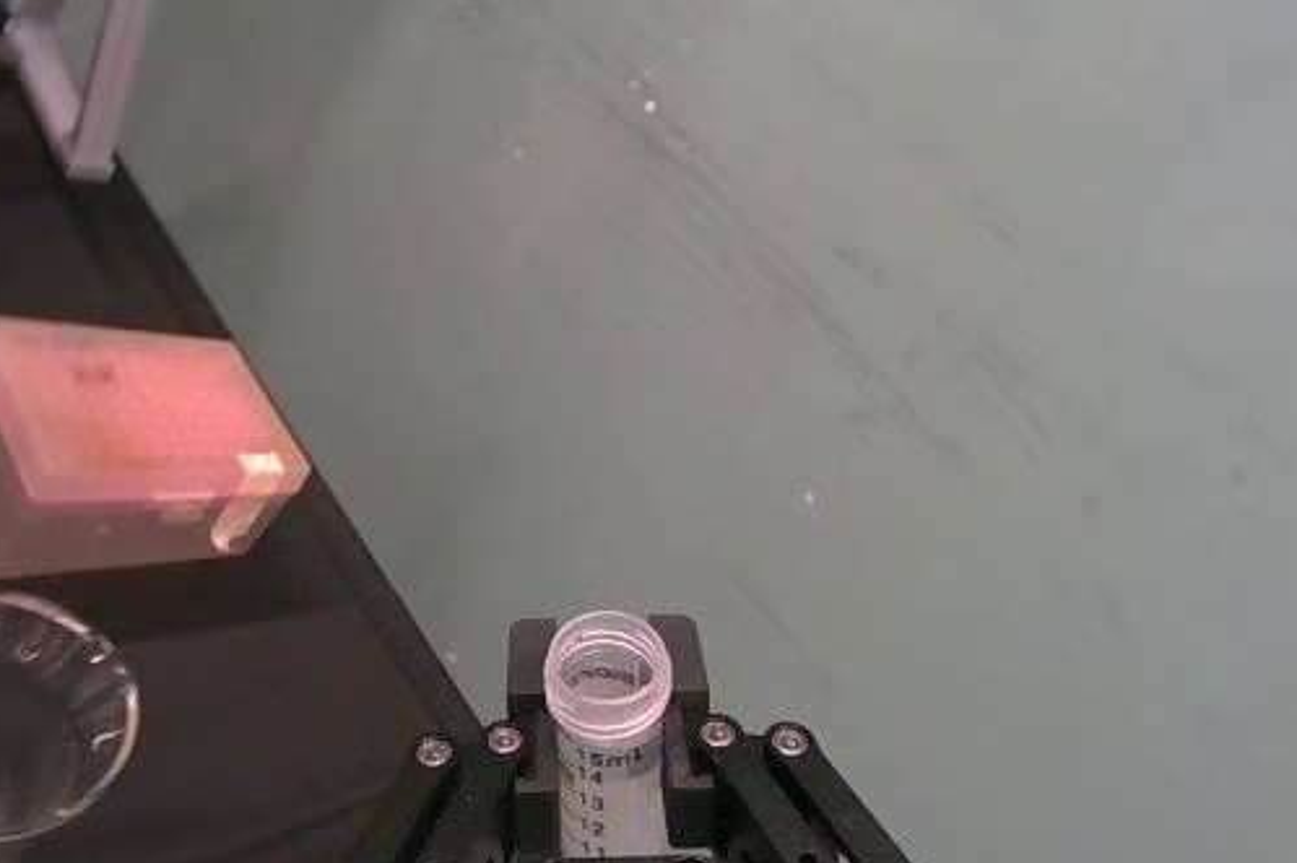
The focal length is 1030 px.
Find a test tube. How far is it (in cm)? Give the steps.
Position in the image: (609, 664)
Endpoints: (557, 734), (661, 734)
Apparent size = 661 − 557 = 104 px
Actual size ≈ 1.4 cm
Depth = focal length × actual size / apparent size = 1030 × 1.4 / 104 = 13.9 cm
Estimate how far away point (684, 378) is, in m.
0.804
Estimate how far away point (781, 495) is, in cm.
74.9
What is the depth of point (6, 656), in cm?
18.1
